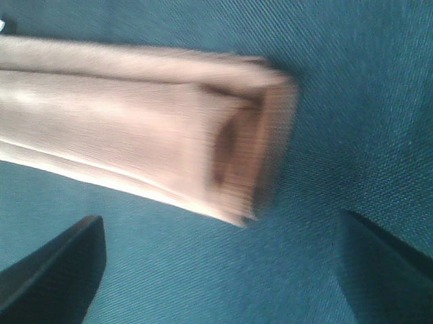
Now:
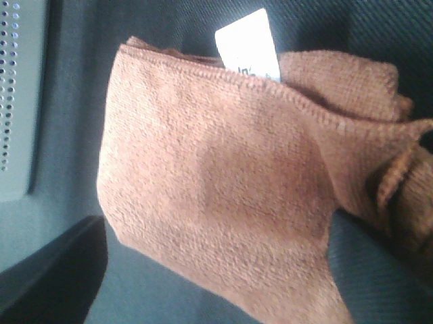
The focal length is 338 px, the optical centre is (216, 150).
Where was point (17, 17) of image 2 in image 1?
out of view
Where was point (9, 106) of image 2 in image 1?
out of view
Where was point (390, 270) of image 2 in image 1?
on the gripper
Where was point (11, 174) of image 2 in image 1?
out of view
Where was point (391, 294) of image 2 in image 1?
on the gripper
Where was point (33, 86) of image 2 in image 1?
out of view
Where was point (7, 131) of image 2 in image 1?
out of view
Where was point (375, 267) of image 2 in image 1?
on the gripper
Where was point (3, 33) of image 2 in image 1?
out of view
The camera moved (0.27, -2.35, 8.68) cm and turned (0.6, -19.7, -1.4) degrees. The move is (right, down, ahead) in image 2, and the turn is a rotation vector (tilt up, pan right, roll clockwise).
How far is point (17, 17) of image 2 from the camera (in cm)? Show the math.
In image 1: out of view, so can't triangulate
Estimated depth ≈ 39.1 cm
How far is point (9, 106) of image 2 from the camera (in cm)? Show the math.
In image 1: out of view, so can't triangulate
Estimated depth ≈ 42.9 cm
